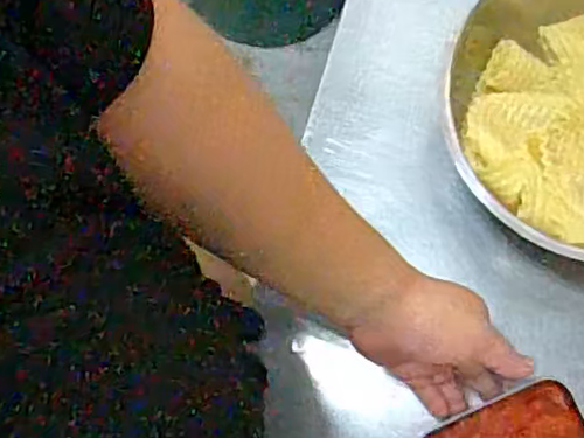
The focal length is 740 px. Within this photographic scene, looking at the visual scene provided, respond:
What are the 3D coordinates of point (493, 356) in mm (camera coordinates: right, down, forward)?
(136, 93, 486)

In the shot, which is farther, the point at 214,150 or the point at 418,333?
the point at 418,333

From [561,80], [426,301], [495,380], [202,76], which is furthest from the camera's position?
[561,80]

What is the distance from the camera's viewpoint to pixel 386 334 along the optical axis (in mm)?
475

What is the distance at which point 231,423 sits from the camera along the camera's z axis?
41.8 centimetres

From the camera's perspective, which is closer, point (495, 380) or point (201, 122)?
point (201, 122)

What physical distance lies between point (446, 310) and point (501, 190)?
0.434ft

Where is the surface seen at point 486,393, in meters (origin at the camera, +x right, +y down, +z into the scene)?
(0.148, 0.133, 0.549)

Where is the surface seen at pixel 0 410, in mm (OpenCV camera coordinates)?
(-141, 94, 381)

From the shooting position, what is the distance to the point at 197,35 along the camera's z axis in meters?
0.373

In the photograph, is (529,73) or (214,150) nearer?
(214,150)

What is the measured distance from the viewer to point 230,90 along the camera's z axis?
1.292 feet

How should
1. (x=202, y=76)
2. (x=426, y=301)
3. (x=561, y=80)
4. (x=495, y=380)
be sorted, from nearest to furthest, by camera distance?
(x=202, y=76) < (x=426, y=301) < (x=495, y=380) < (x=561, y=80)

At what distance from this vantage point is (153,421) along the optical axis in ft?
1.335

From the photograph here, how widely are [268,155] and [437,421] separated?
0.857 feet

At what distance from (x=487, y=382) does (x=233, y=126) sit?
290 millimetres

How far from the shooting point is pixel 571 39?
62.1cm

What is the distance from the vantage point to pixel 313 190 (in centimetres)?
42.6

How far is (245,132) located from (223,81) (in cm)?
3.1

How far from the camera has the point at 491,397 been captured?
547 millimetres

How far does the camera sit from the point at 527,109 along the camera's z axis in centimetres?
61.9

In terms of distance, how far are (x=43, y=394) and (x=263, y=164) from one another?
0.163 metres
